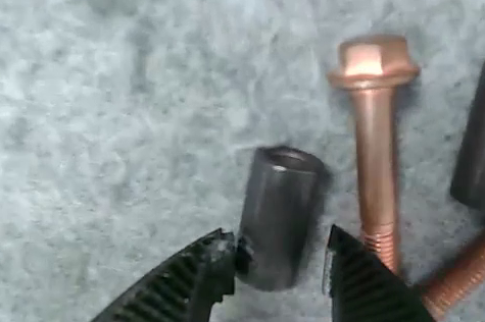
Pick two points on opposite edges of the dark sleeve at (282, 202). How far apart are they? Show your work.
Actual size ≈ 3.8 cm
Edges: (260, 288), (296, 149)
Apparent size = √((296 − 260)² + (288 − 149)²) = 144 px
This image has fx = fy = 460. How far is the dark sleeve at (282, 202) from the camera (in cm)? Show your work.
Depth = focal length × actual size / apparent size = 460 × 3.8 / 144 = 12.1 cm
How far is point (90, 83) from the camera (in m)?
0.122
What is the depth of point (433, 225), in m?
0.123
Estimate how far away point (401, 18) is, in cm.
10.8
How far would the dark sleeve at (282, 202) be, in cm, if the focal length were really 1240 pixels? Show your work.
Depth = focal length × actual size / apparent size = 1240 × 3.8 / 144 = 32.7 cm
